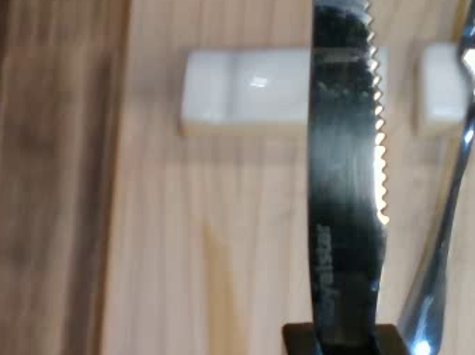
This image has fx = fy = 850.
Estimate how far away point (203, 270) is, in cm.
44.5
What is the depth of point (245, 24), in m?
0.465
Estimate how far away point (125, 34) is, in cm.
36.8
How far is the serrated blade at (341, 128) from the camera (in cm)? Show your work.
Physical size ~ 1.4 cm
Opposite edges: (308, 128), (381, 128)
Size in the image = 381 - 308 = 73 px
Depth = focal length * physical size / size in the image = 850 * 1.4 / 73 = 16.3 cm
